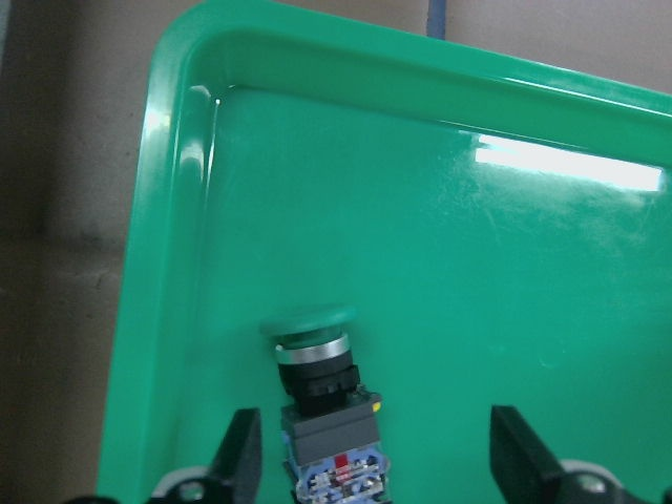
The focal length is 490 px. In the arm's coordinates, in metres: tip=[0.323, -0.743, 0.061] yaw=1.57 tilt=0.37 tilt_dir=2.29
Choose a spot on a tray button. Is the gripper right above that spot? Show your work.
Tray button: pixel (320, 394)
Going straight down, the gripper lands at: (350, 415)
Gap right in the picture: about -0.011 m
Gap up in the picture: about 0.009 m
Picture right, in the arm's axes = (cos(yaw), sin(yaw)) = (cos(1.57), sin(1.57)) = (0.001, 1.000)
Picture up, in the arm's axes = (-sin(yaw), cos(yaw)) = (-1.000, 0.001)
Move = gap right * picture right + gap up * picture up = -0.011 * (0.001, 1.000) + 0.009 * (-1.000, 0.001) = (-0.009, -0.011) m
New position = tip + move = (0.323, -0.743) + (-0.009, -0.011) = (0.314, -0.754) m
Distance to move = sqrt((-0.009)^2 + (-0.011)^2) = 0.014 m
Lined up (within 0.02 m)? 0.014 < 0.02, so yes
